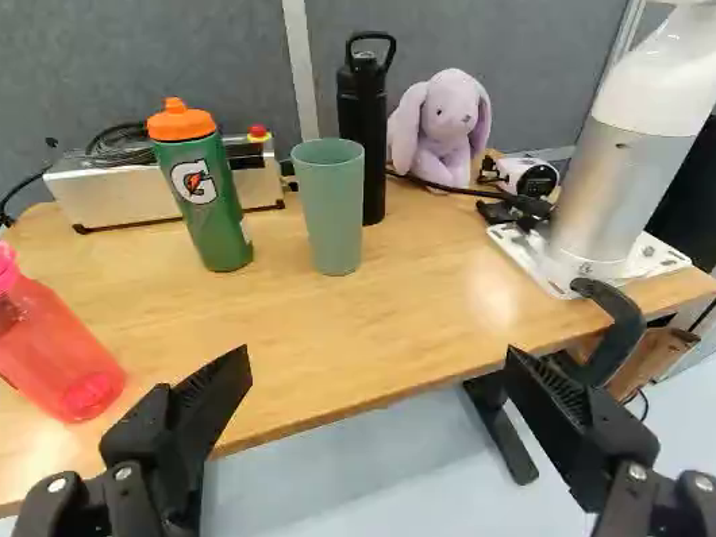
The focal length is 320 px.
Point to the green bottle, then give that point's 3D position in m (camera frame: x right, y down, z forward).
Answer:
(211, 231), at (-0.191, -0.048, 0.436)

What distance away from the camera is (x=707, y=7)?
283mm

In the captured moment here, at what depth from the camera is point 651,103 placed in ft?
1.041

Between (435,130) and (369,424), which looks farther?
(369,424)

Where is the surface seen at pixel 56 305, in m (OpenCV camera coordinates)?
(-0.248, 0.031, 0.276)

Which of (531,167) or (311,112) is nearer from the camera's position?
(531,167)

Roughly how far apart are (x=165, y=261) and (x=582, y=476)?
0.553 metres

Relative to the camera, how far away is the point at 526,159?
642 millimetres

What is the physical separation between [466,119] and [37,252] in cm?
74.1

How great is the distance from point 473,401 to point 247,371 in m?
0.995

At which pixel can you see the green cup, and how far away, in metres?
(333,215), 0.398 metres

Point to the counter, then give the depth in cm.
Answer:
[285, 342], 37.8 cm

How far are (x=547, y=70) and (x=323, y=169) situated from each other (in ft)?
2.702

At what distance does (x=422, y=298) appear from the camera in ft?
1.388

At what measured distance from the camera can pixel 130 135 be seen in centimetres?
62.7

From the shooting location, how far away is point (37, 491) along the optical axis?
0.100m

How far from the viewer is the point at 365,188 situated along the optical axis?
0.521 m

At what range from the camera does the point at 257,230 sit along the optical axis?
1.879 ft

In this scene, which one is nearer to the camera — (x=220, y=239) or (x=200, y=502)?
(x=220, y=239)

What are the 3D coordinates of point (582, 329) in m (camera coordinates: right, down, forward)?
(0.272, 0.074, 0.371)
